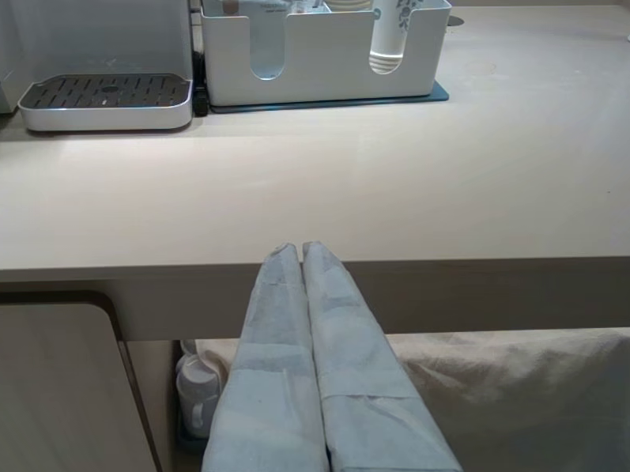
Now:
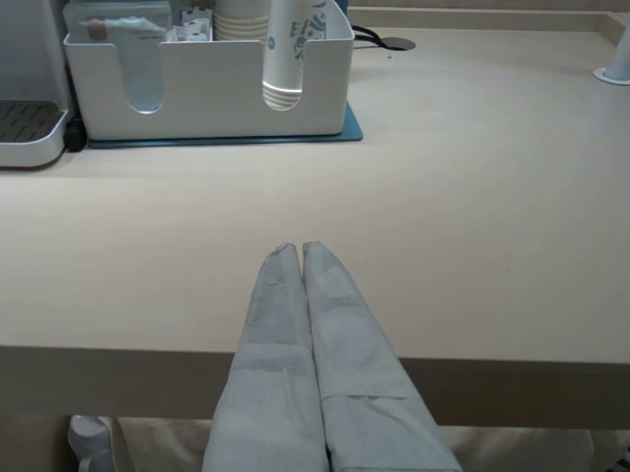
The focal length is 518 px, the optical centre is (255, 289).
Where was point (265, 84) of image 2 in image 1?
[371, 50]
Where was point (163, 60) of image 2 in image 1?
[287, 31]
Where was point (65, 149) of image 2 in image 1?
[193, 113]
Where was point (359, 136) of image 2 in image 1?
[445, 96]
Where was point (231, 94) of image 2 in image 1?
[341, 60]
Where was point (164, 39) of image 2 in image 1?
[289, 12]
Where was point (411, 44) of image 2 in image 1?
[460, 21]
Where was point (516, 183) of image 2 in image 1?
[592, 128]
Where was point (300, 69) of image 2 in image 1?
[403, 36]
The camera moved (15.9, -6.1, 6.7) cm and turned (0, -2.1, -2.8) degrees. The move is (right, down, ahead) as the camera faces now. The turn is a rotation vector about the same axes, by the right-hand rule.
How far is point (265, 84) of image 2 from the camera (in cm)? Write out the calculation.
In image 1: (371, 50)
Lens distortion: small
With the camera's turn undone = (371, 50) rotated by (0, 2.1, 2.8) degrees = (403, 54)
Shift in x = 403 - 265 = 138 px
Pixels from centre = 403 - 255 = 148 px
Depth = (focal length * move right - pixels from centre * move ahead) / shift = (518 * 15.9 - 148 * 6.7) / 138 = (8236.2 - 991.6) / 138 = 7244.6 / 138 = 52.5 cm
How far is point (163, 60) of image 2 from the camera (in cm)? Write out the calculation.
In image 1: (287, 31)
Lens distortion: small
With the camera's turn undone = (287, 31) rotated by (0, 2.1, 2.8) degrees = (319, 32)
Shift in x = 319 - 163 = 156 px
Pixels from centre = 319 - 255 = 64 px
Depth = (focal length * move right - pixels from centre * move ahead) / shift = (518 * 15.9 - 64 * 6.7) / 156 = (8236.2 - 428.8) / 156 = 7807.4 / 156 = 50.0 cm
